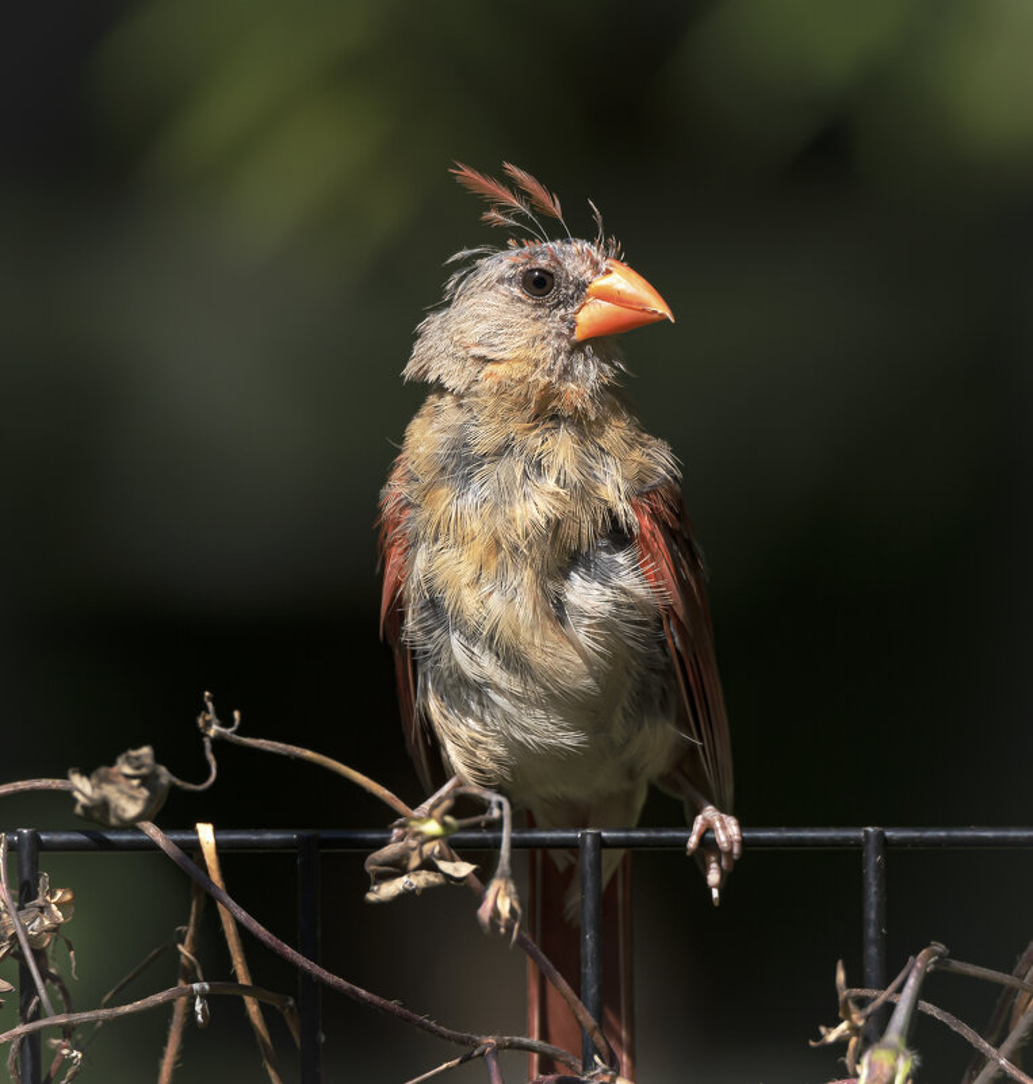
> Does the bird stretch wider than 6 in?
nope
